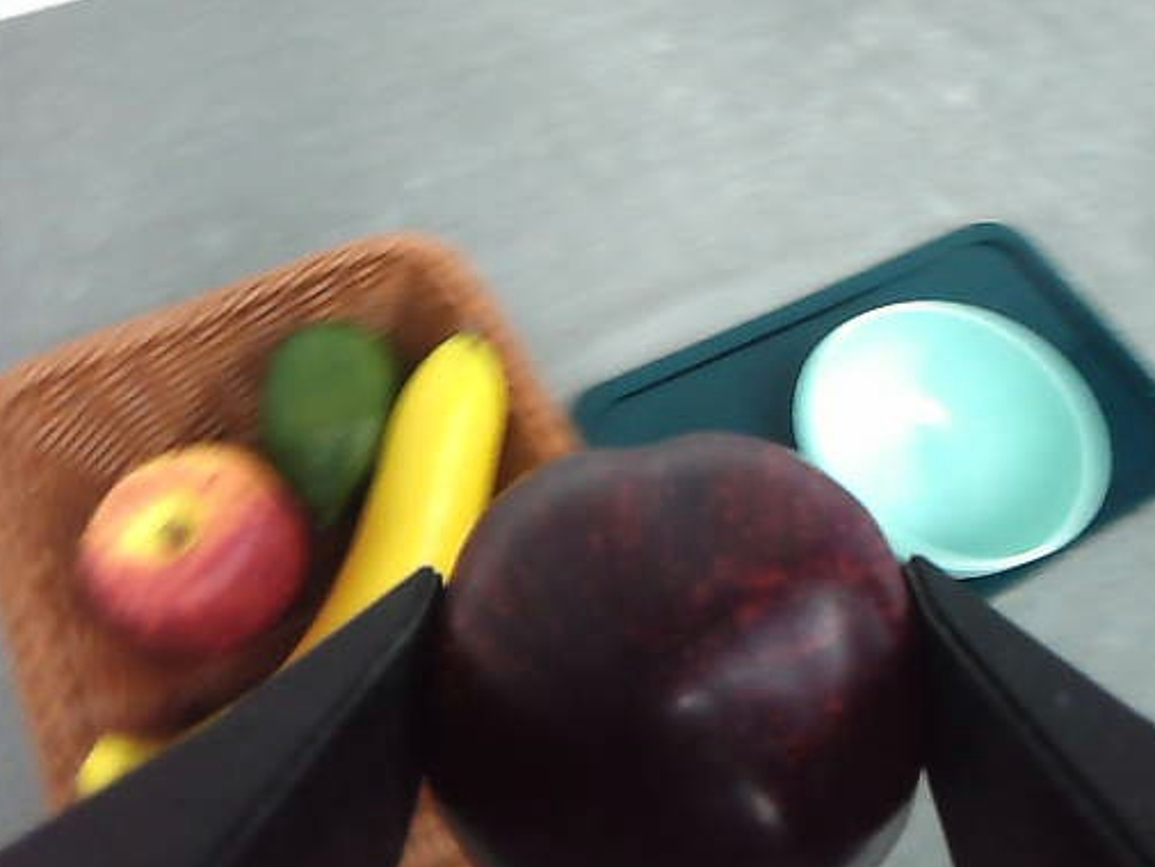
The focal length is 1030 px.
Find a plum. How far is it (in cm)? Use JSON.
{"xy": [681, 662], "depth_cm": 9.9}
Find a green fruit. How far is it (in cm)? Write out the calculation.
Location: (329, 407)
Edge pixels: (296, 492), (350, 322)
Size in the image = √((350 − 296)² + (492 − 322)²) = 178 px
Physical size ≈ 6.9 cm
Depth = focal length × physical size ÷ size in the image = 1030 × 6.9 ÷ 178 = 39.9 cm
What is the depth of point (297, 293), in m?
0.420
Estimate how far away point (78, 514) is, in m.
0.389
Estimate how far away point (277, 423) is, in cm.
38.8
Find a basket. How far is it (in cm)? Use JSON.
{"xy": [67, 457], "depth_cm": 39.5}
